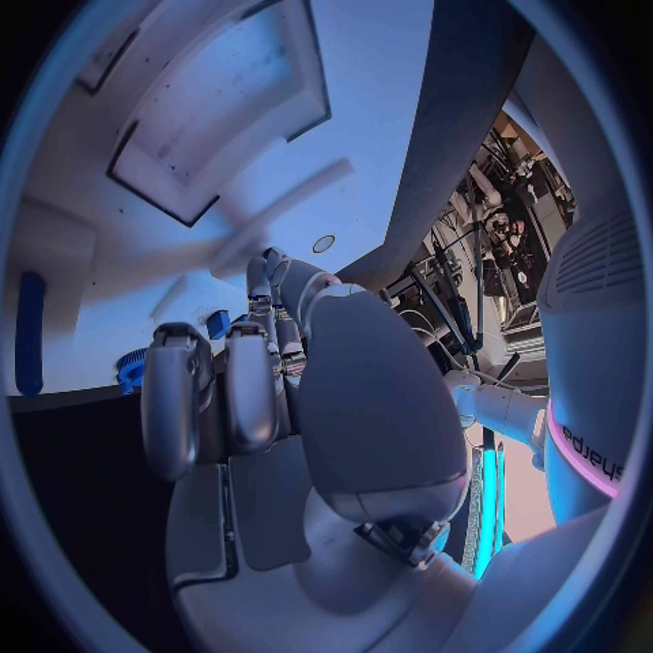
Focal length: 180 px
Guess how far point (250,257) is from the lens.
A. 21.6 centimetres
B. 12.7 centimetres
B.
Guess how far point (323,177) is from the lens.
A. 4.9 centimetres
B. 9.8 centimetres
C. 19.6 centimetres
B.
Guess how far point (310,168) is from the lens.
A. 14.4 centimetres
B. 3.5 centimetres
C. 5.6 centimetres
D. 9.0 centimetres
D.
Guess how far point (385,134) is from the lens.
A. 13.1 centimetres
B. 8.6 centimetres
B.
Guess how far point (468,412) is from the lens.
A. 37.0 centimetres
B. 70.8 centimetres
A.
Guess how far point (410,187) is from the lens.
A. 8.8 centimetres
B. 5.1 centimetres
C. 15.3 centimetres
C.
